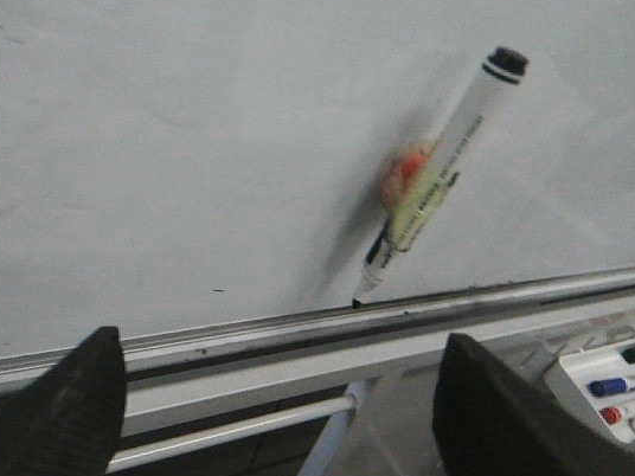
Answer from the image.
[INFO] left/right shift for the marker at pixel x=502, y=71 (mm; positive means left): -81
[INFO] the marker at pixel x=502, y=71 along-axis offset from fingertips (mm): 120
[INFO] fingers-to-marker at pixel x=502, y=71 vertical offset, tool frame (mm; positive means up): +42
